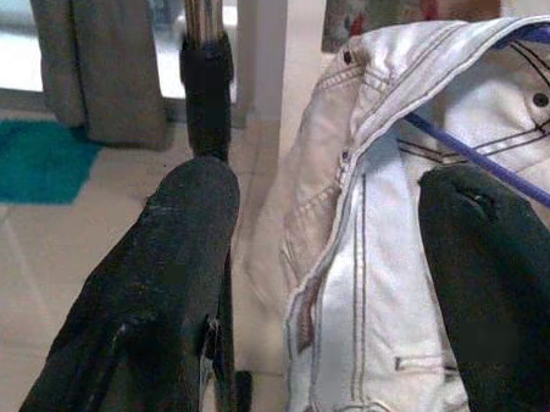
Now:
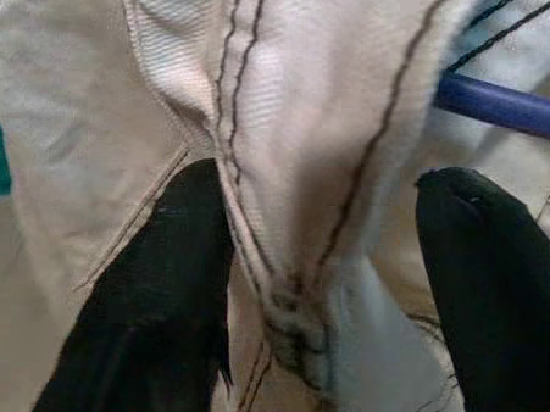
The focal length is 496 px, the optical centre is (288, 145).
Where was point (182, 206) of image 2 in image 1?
on the gripper
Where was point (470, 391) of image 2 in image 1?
on the gripper
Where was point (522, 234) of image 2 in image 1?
on the gripper
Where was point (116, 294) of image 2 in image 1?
on the gripper
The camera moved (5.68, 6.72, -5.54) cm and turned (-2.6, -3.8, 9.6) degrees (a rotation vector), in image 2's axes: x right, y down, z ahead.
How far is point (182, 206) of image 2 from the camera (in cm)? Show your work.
Same point in image 1: it moves with the camera, so can't triangulate
Estimated depth ≈ 7.5 cm
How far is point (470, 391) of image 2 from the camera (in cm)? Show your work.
Same point in image 1: it moves with the camera, so can't triangulate
Estimated depth ≈ 7.5 cm
